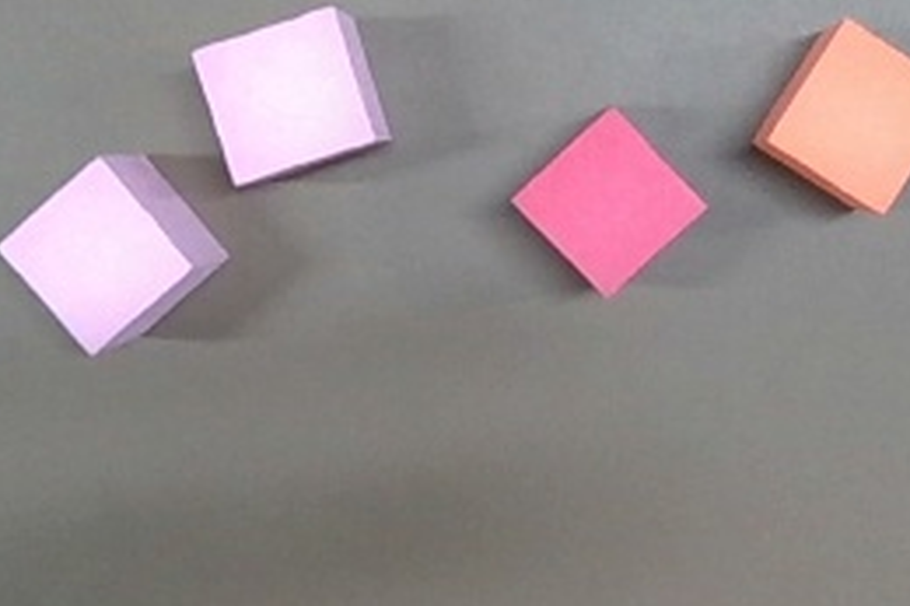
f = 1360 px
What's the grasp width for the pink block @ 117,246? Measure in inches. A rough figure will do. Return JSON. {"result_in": 3}
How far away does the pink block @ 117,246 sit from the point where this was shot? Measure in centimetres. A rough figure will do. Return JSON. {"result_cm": 57}
